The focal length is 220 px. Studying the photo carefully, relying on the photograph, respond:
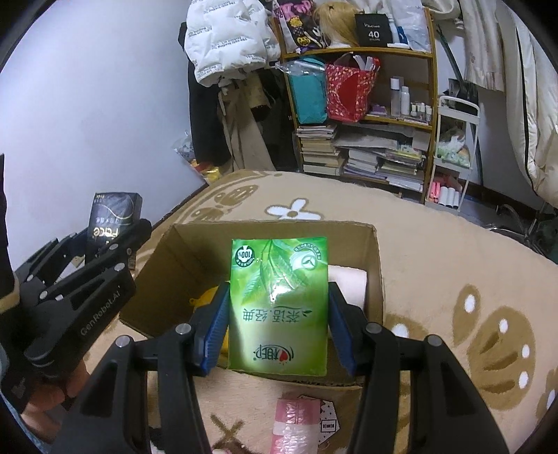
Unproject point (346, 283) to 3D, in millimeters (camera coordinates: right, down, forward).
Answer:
(71, 54, 212)

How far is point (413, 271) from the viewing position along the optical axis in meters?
0.265

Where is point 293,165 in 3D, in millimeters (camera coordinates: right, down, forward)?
(91, -402, 1257)

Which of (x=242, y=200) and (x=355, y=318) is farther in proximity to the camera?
(x=242, y=200)

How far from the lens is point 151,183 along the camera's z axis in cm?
105.5

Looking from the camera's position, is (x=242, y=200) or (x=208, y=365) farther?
(x=242, y=200)

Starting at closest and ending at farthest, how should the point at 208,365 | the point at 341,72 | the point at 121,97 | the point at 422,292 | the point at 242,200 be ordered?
the point at 208,365 < the point at 422,292 < the point at 242,200 < the point at 341,72 < the point at 121,97

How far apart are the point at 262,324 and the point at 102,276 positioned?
0.300ft

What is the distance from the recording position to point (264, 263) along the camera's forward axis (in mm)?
110

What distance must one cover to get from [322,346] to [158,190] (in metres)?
1.282

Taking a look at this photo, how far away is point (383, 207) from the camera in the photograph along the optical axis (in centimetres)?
37.6

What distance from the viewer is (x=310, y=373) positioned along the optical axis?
0.290 ft

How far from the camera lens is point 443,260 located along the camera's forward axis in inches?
10.29

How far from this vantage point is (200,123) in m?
0.936

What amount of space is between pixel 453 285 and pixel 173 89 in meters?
1.404

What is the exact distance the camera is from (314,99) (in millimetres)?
816

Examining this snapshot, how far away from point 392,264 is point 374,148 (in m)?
0.823

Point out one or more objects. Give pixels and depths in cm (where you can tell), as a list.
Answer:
- white cart (453, 154): 63.8 cm
- pink plastic-wrapped roll (296, 423)
- beige patterned carpet (436, 279): 24.4 cm
- green tissue pack (279, 300): 10.2 cm
